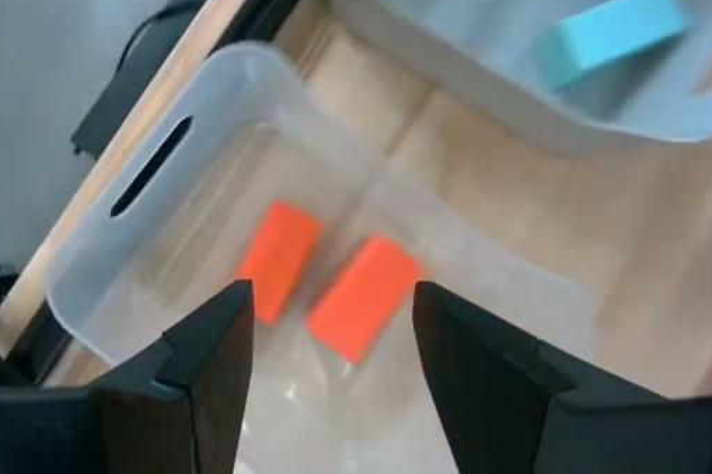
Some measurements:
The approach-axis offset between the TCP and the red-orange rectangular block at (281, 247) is 0.13 m.
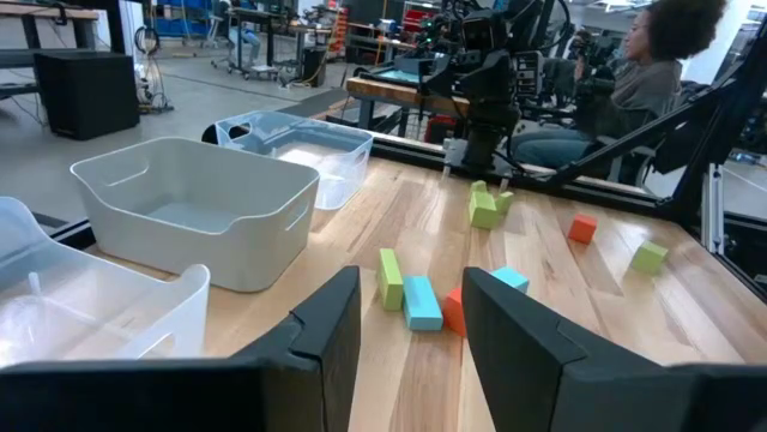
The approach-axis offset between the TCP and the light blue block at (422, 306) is 0.20 m.
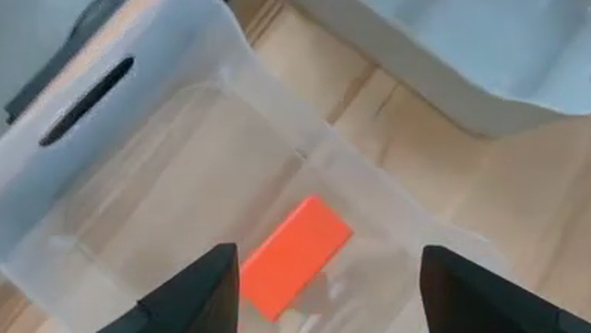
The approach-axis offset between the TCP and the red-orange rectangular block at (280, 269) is 0.12 m.
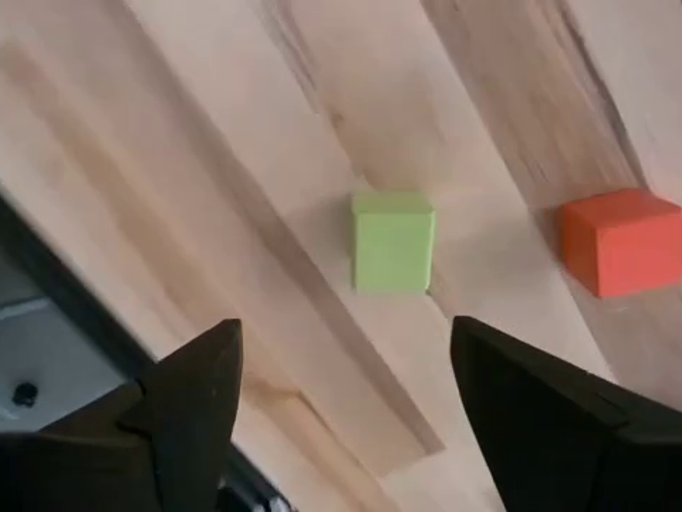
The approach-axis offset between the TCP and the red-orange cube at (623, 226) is 0.06 m.
